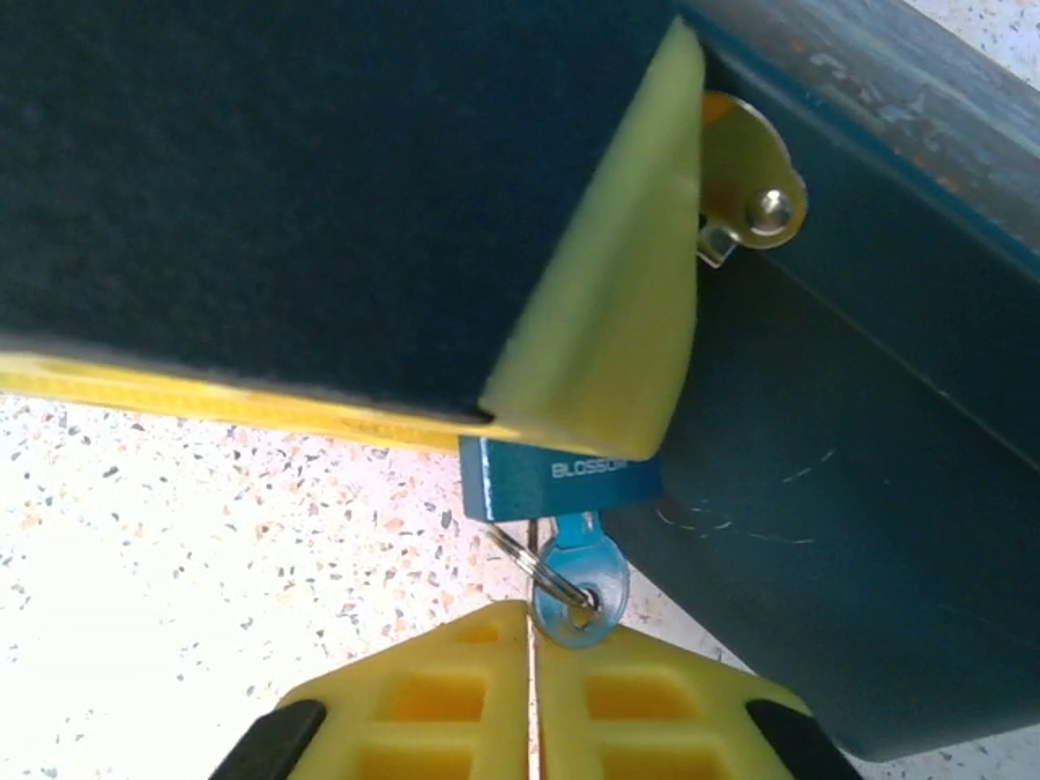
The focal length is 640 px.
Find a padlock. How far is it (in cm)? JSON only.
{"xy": [556, 475], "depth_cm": 7.2}
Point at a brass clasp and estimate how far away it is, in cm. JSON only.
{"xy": [751, 171], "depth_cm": 6.8}
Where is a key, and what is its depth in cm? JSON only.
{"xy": [580, 587], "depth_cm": 7.6}
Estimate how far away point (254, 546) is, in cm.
17.7
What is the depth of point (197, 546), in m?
0.18
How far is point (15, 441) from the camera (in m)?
0.18
